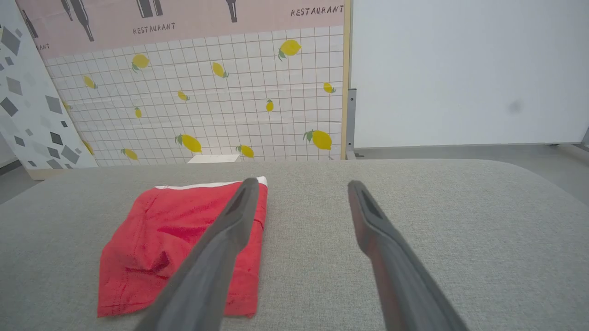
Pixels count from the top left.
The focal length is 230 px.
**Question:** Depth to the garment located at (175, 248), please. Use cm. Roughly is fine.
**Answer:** 22 cm

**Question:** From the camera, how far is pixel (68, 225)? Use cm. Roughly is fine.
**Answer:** 33 cm

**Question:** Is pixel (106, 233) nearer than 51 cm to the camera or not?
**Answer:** yes

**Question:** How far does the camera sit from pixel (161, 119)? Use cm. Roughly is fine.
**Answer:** 99 cm

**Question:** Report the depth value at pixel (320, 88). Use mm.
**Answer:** 852 mm

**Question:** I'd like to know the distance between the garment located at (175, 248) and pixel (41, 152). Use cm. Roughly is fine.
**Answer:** 158 cm

